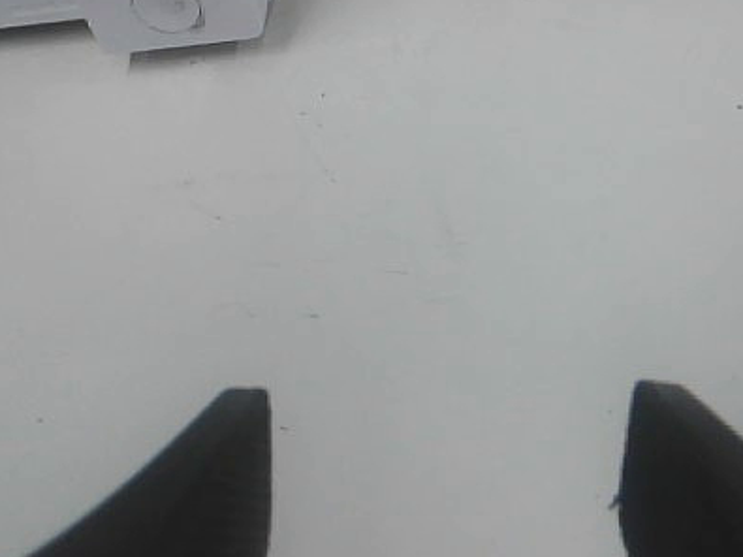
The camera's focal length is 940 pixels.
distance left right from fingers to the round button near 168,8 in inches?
left by 6 inches
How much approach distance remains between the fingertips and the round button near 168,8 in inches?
16 inches
